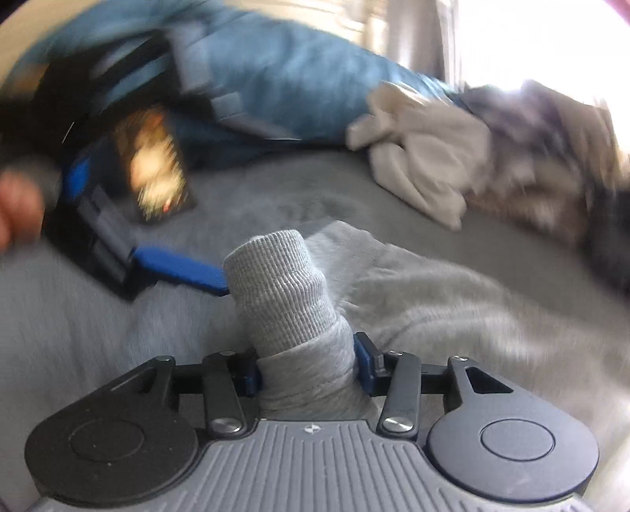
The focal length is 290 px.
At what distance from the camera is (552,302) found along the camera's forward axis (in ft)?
0.64

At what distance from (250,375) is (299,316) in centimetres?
2.6

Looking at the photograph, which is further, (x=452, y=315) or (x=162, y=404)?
(x=452, y=315)

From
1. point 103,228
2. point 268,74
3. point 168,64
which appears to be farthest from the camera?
point 268,74

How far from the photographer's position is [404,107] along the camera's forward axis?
0.42 meters

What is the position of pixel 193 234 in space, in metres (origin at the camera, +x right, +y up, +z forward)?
(-0.139, 0.042, 0.321)

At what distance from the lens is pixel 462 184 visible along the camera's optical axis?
1.107ft

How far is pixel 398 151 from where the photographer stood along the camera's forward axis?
1.345ft

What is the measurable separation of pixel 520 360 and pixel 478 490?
153 mm

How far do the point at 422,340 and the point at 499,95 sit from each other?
1.324ft

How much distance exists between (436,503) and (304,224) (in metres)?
0.30

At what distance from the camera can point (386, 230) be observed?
0.31m

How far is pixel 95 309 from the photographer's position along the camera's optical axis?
8.46 inches

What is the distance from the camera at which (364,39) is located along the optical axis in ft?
3.42

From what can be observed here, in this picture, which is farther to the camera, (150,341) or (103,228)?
(150,341)

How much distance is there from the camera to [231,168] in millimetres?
450

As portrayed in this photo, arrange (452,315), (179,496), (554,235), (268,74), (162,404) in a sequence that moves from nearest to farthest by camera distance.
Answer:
(179,496) < (162,404) < (452,315) < (554,235) < (268,74)

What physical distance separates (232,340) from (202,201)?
0.877ft

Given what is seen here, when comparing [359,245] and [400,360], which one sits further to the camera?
[359,245]

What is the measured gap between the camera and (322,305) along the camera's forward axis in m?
0.10

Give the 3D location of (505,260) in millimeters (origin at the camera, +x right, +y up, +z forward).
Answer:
(200, 10, 257)

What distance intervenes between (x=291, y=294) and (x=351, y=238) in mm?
144

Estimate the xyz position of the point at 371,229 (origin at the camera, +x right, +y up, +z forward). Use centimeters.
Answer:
(6.4, 4.4, 30.9)
